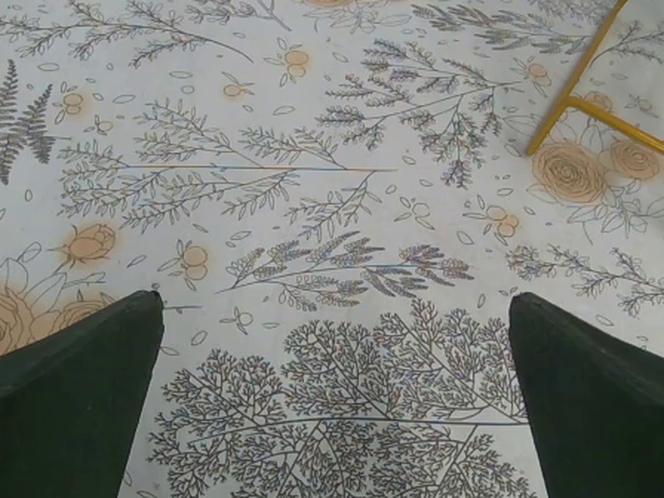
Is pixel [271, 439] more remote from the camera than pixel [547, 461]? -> Yes.
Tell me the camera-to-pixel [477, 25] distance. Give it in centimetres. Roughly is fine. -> 34
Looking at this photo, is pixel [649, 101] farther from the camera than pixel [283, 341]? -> Yes.
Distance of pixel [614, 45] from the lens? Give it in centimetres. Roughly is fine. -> 34
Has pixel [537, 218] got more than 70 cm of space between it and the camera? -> No.
